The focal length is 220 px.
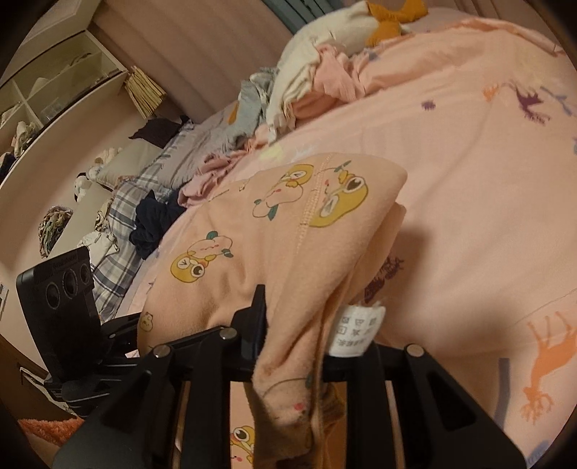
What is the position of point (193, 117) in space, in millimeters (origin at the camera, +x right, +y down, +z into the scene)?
(-773, -954, 1461)

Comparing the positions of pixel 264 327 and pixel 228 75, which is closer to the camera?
pixel 264 327

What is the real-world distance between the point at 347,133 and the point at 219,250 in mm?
319

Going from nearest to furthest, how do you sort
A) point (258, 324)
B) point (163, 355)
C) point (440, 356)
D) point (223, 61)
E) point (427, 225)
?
point (163, 355) < point (258, 324) < point (440, 356) < point (427, 225) < point (223, 61)

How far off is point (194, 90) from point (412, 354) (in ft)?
5.962

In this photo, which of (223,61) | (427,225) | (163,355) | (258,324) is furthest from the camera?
(223,61)

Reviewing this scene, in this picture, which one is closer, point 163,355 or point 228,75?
point 163,355

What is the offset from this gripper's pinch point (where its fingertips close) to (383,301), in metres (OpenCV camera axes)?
(0.073, 0.015, 0.030)

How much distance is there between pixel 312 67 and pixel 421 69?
243 mm

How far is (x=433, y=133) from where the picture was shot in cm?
21.9

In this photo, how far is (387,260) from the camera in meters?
0.178

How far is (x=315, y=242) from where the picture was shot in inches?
3.33

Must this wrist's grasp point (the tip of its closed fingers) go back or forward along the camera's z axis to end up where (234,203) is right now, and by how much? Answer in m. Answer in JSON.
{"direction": "forward", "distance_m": 0.034}

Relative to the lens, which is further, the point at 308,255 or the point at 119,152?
the point at 119,152

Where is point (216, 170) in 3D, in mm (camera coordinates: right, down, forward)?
(-240, -214, 667)

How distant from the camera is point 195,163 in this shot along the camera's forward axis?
34.52 inches

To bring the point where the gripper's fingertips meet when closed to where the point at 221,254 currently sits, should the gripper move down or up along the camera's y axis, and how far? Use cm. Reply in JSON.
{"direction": "up", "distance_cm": 2.5}

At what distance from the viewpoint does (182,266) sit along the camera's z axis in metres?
0.132

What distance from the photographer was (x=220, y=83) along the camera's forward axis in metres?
1.216

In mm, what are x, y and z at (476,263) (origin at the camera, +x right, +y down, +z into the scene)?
(141, 20, 122)

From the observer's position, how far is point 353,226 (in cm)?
7.8

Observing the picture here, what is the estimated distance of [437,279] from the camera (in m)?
0.140

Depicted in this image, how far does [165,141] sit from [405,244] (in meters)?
1.528

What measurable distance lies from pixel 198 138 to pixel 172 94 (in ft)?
2.558

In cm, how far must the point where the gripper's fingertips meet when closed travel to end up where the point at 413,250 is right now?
11.3

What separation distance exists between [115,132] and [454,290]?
194.6 centimetres

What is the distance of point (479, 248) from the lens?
12.5 centimetres
